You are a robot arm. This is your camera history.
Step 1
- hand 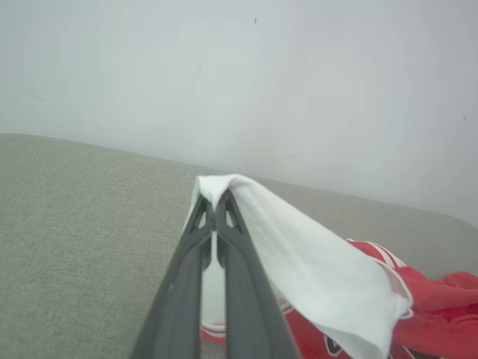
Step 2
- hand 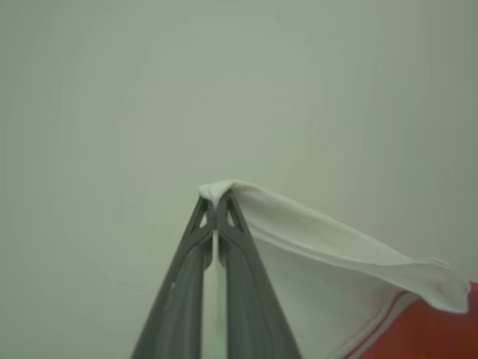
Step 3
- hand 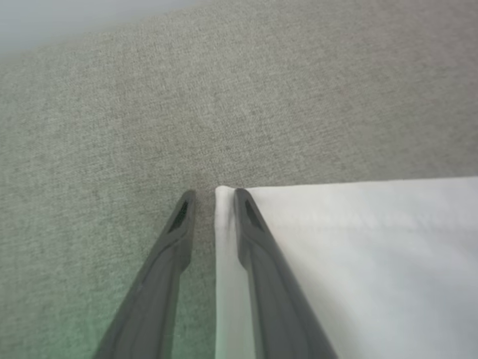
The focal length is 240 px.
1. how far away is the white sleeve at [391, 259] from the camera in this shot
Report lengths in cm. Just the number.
9.2
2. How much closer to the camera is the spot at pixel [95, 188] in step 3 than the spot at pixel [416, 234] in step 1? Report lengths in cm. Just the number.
33.5
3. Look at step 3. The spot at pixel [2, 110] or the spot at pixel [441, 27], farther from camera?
spot at pixel [441, 27]
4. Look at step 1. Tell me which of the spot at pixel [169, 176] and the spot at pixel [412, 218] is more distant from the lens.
spot at pixel [412, 218]
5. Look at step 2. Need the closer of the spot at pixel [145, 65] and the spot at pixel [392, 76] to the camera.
spot at pixel [145, 65]
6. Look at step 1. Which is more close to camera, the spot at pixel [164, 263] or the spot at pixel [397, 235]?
spot at pixel [164, 263]
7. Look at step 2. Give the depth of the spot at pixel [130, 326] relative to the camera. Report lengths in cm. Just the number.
21.9
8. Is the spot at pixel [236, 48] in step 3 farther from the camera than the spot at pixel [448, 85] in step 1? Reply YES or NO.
NO
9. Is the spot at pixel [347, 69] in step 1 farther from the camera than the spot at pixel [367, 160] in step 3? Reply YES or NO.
YES
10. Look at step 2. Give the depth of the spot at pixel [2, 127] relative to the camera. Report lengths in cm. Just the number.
26.8
